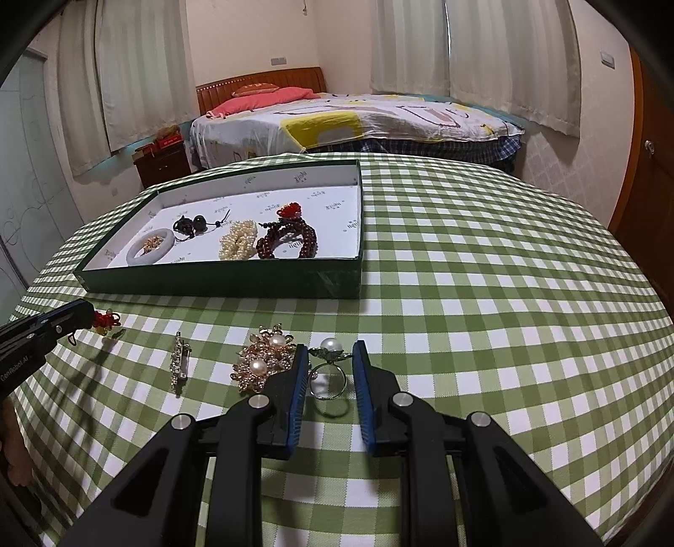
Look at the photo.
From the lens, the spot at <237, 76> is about 1749 mm away.
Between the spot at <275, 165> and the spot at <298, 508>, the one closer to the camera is the spot at <298, 508>.
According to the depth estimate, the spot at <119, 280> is 190 mm from the camera.
